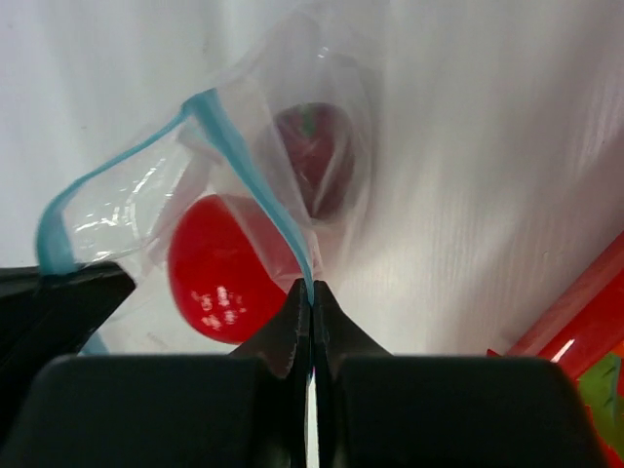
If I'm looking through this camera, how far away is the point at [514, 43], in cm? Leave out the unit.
16.3
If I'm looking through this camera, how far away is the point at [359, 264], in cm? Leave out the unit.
24.4
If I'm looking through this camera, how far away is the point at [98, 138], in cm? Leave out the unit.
32.4
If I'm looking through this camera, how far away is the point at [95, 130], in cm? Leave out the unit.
32.2
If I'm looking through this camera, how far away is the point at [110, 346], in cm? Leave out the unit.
46.3
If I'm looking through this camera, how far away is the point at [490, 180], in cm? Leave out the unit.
18.8
